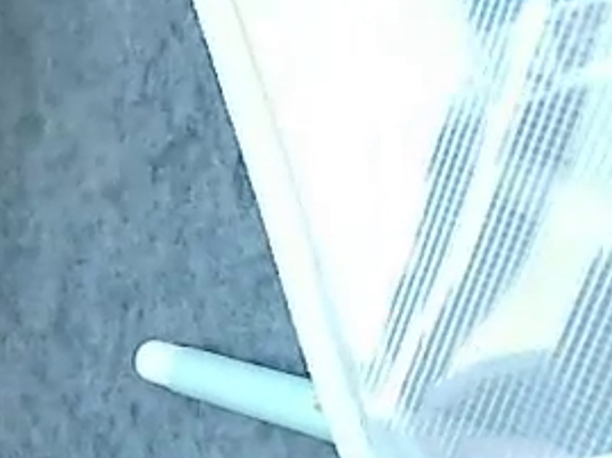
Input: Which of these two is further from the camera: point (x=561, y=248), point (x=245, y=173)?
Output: Point (x=245, y=173) is the more distant one.
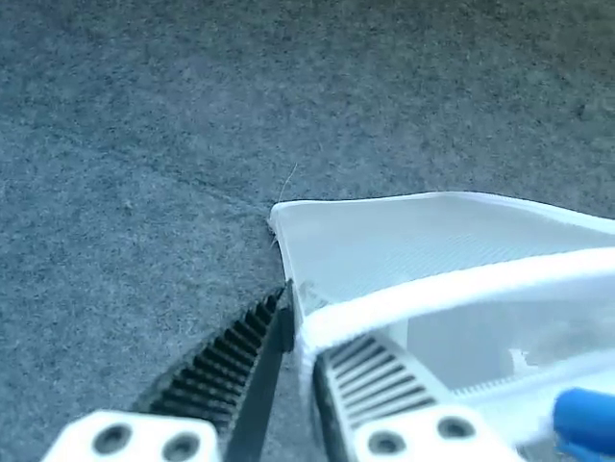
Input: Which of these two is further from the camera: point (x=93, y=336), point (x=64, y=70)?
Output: Point (x=64, y=70) is the more distant one.
